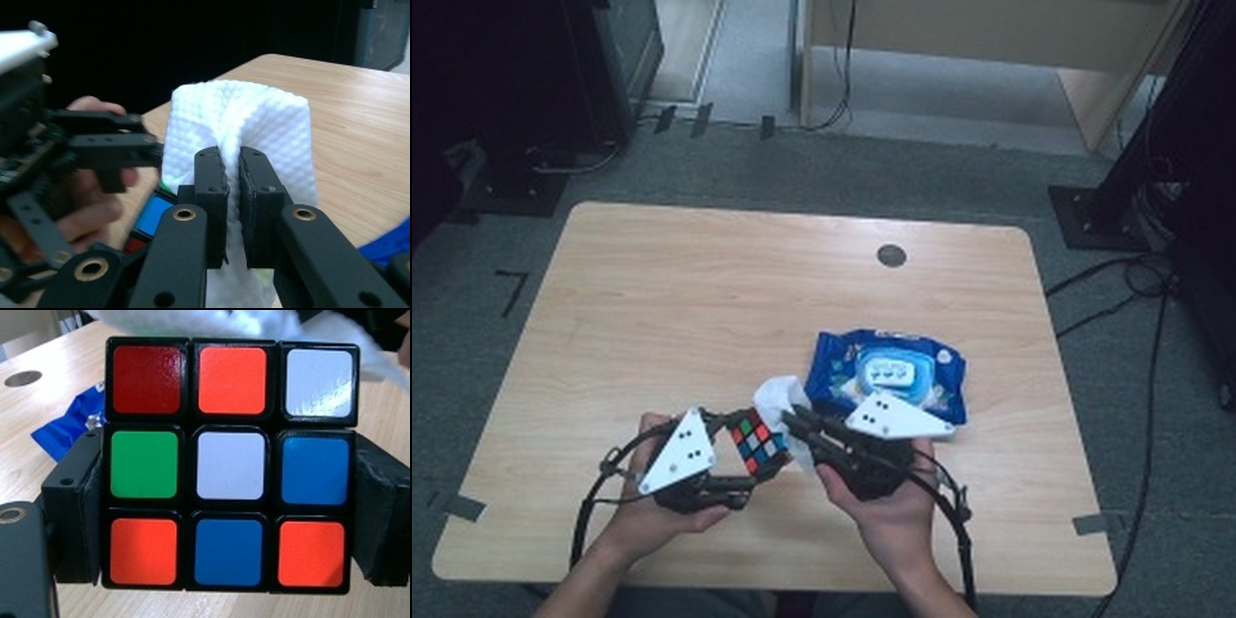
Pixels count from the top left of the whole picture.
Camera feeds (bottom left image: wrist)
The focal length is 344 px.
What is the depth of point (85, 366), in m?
0.48
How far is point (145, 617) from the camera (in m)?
0.18
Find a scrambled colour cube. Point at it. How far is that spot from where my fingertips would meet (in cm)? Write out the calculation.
Where the fingertips would meet: pixel (212, 450), depth: about 11.2 cm
Scrambled colour cube: pixel (230, 464), depth: about 8.0 cm
Ahead = object depth - fingertip depth = 8.0 - 11.2 = -3.2 cm
Right of the fingertips: about 0.2 cm
Down from the fingertips: about 0.3 cm
Distance = sqrt(ahead^2 + right^2 + down^2) = sqrt((-3.2)^2 + 0.2^2 + 0.3^2) = 3.2 cm
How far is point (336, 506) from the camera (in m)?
0.08
